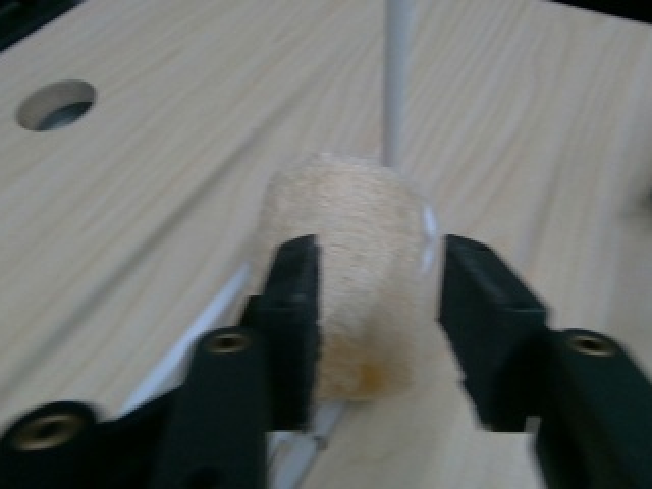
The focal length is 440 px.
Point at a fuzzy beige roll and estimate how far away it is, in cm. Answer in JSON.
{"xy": [341, 198], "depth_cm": 15.0}
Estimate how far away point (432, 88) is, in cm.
27.3
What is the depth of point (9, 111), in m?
0.281
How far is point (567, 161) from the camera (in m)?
0.234
